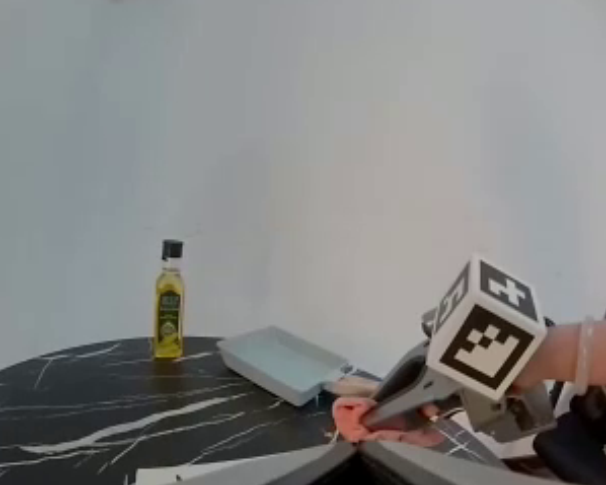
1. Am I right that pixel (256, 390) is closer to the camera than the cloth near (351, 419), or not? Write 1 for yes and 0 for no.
0
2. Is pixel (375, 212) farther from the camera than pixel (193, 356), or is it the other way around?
Pixel (375, 212) is deeper.
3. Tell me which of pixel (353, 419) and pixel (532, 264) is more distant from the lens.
Pixel (532, 264), it's more distant.
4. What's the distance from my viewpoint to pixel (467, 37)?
Depth: 85 cm.
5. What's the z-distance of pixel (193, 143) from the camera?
Depth: 88 cm.
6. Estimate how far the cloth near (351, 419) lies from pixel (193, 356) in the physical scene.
It's about 38 cm.
